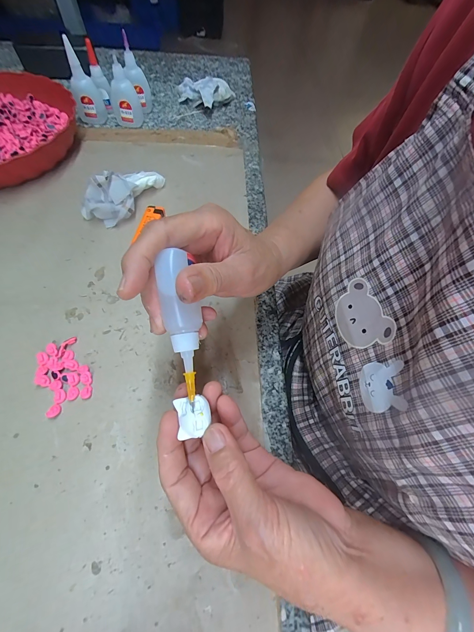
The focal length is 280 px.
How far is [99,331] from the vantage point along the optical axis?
0.281 meters

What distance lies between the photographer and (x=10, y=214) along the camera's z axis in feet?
1.161

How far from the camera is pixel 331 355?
0.734 feet

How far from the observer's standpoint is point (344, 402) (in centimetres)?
20.6

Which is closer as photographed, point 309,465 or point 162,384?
point 162,384

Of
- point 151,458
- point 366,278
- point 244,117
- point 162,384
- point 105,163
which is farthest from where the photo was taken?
point 244,117

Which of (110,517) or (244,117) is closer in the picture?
(110,517)

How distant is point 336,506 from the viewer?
6.81 inches

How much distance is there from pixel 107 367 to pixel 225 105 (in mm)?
535

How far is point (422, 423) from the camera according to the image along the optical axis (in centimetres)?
14.6

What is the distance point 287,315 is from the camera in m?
0.392

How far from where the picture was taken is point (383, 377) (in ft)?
0.584

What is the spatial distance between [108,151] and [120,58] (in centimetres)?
36.8

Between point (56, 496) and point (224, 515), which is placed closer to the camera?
point (224, 515)

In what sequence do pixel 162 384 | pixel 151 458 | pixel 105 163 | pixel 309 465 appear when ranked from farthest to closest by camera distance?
pixel 105 163
pixel 309 465
pixel 162 384
pixel 151 458

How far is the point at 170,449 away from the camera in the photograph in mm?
171

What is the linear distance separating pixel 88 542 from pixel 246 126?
607mm

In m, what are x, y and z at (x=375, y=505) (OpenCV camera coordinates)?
(0.130, 0.178, 0.258)

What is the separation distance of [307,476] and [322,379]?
0.082 metres

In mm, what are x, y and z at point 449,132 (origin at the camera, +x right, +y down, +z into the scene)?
(124, -108, 161)

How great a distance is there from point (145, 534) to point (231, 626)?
80 mm

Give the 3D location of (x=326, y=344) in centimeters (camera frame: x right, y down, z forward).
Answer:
(7.5, 2.4, 23.2)

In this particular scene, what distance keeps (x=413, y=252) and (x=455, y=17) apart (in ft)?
0.471
